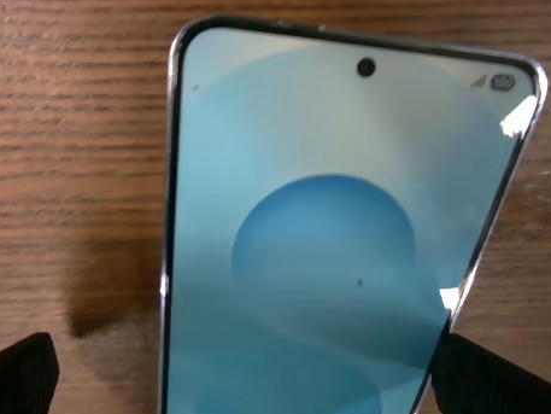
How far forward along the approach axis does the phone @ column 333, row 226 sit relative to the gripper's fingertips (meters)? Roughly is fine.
0.01

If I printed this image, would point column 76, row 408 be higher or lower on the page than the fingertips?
lower

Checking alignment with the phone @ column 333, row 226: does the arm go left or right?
right

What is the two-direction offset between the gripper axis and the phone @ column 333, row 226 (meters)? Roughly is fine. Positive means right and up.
0.02, 0.03

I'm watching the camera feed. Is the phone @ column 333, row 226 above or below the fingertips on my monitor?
above

